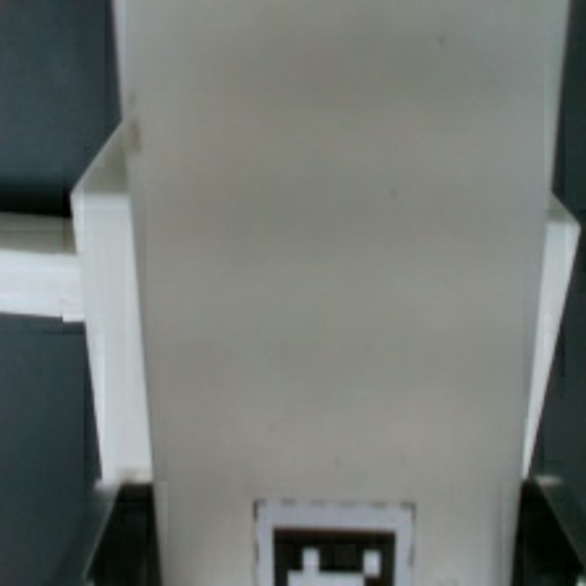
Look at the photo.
What is the depth value of the spot at x=568, y=294?
A: 111 mm B: 168 mm C: 256 mm
C
What is the depth value of the spot at x=3, y=370?
A: 125 mm B: 180 mm C: 87 mm D: 260 mm
D
What is the depth value of the spot at x=43, y=160?
A: 229 mm B: 148 mm
A
What is the depth value of the spot at x=48, y=166?
A: 105 mm B: 48 mm C: 230 mm
C
